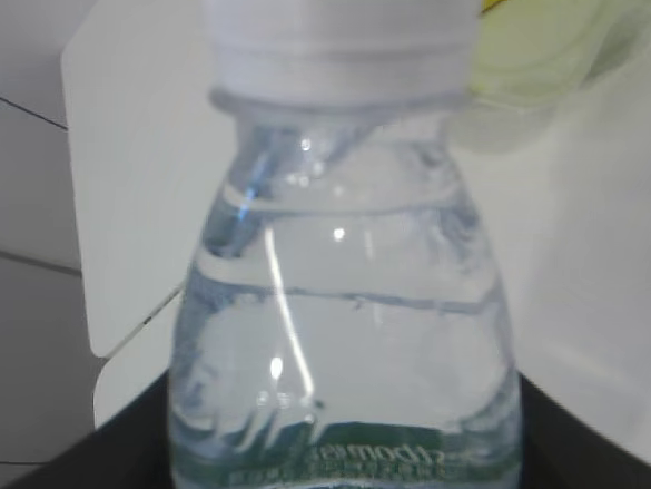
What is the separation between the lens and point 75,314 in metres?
0.814

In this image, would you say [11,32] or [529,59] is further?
[11,32]

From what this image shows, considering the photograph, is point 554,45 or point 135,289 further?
point 135,289

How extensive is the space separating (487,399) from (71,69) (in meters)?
0.932

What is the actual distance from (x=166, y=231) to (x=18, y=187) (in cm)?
40.1

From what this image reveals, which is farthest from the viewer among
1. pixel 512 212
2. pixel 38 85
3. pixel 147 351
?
pixel 38 85

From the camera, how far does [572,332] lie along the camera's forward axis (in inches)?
10.40

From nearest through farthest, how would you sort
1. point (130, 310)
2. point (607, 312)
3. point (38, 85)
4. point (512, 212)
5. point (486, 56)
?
1. point (607, 312)
2. point (512, 212)
3. point (486, 56)
4. point (130, 310)
5. point (38, 85)

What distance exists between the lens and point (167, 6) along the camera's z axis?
2.297 feet

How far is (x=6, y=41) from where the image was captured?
0.806 meters

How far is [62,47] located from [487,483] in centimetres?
95.6

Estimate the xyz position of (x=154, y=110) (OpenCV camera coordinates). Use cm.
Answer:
(-19.9, -15.5, 63.6)

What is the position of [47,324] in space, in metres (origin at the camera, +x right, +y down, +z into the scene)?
(-0.390, 0.112, 0.781)

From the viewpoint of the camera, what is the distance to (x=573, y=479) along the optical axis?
6.9 centimetres

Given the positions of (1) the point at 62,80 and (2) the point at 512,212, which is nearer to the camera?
(2) the point at 512,212

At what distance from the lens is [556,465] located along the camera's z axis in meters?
0.072

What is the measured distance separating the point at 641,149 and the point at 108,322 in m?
0.484

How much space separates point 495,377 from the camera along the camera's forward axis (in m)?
0.101

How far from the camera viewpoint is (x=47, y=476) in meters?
0.072

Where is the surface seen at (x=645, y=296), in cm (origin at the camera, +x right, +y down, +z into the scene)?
(14.5, 2.4, 24.9)

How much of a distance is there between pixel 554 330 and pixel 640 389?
44 millimetres

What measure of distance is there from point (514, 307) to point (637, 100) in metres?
0.122

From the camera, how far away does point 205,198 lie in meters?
0.510
